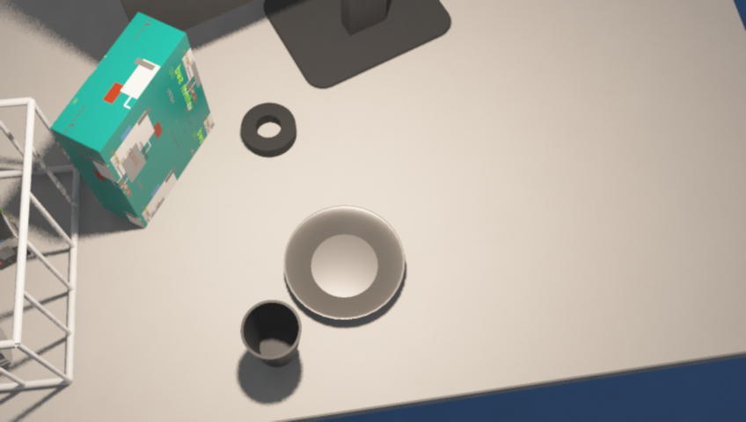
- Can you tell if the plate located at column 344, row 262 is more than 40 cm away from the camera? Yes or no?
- Yes.
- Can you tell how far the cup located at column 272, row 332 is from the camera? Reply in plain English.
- 95.8 cm.
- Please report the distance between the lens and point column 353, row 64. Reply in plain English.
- 110.1 cm or so.
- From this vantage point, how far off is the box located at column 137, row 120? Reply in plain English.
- The depth is 87.5 cm.
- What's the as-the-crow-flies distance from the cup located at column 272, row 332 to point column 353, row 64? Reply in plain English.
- That's roughly 37.4 cm.
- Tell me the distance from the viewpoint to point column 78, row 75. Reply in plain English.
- Roughly 109.8 cm from the viewpoint.
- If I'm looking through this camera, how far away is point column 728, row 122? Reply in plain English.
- Roughly 108.7 cm.
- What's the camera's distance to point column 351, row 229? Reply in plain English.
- Point column 351, row 229 sits about 100.8 cm away.
